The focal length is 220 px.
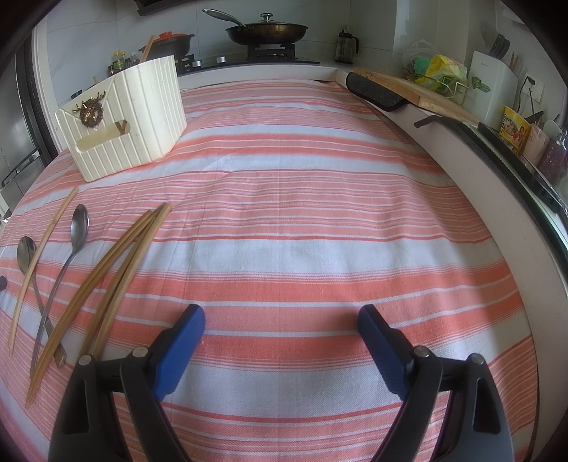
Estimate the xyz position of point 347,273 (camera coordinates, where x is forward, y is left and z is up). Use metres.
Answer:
(0.130, -0.041, -0.017)

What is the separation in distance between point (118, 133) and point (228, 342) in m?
0.254

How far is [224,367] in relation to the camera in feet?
0.317

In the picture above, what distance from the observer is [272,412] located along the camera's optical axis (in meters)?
0.083

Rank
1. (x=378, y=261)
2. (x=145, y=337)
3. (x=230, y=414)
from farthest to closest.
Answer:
(x=378, y=261) > (x=145, y=337) > (x=230, y=414)

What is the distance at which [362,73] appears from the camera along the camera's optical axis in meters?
0.357

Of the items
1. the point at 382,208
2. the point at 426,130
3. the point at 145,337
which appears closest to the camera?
the point at 145,337

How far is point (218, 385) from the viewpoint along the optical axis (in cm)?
9.0

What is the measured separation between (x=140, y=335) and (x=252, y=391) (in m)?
0.074

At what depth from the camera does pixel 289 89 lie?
422 millimetres

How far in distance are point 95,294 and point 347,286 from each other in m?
0.178

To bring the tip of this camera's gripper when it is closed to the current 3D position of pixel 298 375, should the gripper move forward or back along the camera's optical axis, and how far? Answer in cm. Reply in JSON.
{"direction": "back", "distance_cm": 3.4}

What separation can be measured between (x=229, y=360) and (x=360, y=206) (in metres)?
0.145

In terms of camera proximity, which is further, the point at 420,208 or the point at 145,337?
the point at 420,208

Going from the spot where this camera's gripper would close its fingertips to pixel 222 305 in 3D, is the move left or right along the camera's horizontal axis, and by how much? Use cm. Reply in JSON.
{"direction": "left", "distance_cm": 3.4}

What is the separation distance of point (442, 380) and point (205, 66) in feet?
2.871

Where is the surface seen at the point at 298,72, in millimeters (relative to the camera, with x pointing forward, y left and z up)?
(491, -54, 509)

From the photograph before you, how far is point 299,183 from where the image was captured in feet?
0.603

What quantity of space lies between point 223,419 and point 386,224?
16.8 centimetres

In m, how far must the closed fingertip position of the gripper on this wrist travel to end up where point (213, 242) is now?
0.063

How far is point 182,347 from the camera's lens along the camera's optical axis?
0.081 meters

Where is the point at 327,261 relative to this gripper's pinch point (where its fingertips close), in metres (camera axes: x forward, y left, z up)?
(0.006, -0.028, 0.026)

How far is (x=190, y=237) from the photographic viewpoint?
5.85 inches

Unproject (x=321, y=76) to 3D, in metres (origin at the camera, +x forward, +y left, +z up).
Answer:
(0.501, -0.124, 0.505)

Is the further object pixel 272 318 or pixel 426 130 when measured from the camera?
pixel 426 130

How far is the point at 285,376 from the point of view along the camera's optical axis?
0.311 feet
